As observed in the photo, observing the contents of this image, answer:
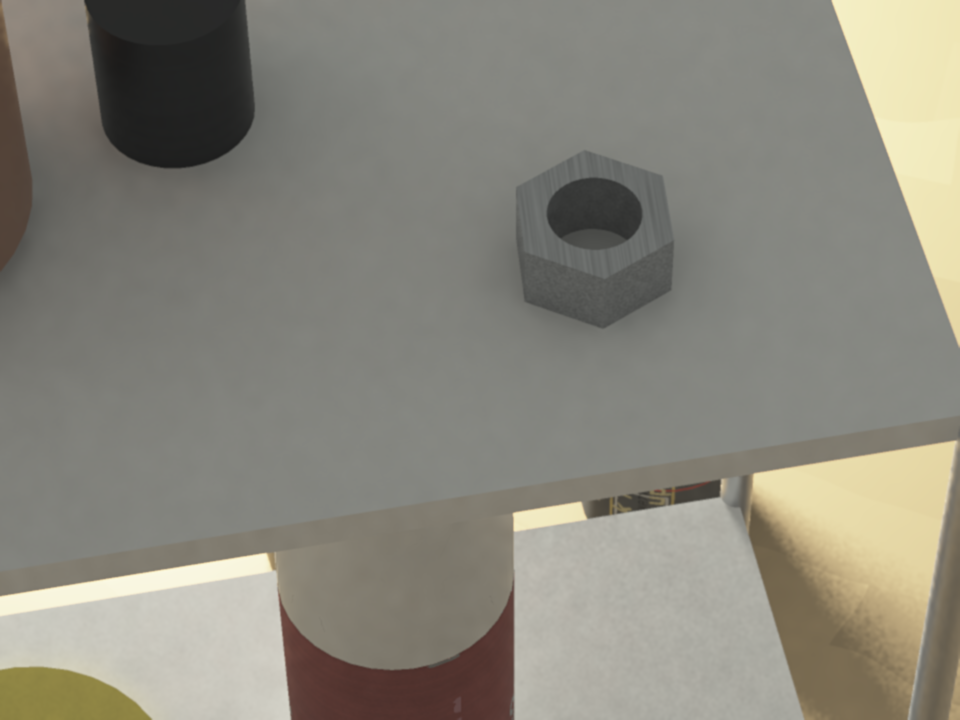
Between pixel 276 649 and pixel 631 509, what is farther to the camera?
pixel 631 509

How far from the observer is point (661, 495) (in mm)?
1251

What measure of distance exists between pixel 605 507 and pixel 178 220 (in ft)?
1.840

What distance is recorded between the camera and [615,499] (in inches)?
49.75

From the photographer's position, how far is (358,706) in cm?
83.2

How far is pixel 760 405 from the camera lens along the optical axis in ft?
2.288

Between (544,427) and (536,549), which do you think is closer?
(544,427)

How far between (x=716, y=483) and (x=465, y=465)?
57.6cm

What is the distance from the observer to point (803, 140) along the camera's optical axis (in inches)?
29.31

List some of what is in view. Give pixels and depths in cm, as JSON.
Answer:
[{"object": "cylinder", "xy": [172, 78], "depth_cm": 71.8}]

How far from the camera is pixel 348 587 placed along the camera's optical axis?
79.6cm

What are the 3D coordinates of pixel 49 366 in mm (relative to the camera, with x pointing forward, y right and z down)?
(706, -92, 1)

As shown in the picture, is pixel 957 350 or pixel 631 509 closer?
pixel 957 350

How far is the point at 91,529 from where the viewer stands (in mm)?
679

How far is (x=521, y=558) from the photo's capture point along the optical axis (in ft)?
3.207

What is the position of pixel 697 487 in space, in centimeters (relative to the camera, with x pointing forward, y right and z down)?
(125.1, 8.2, 4.8)

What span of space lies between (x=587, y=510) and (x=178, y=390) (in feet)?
1.975
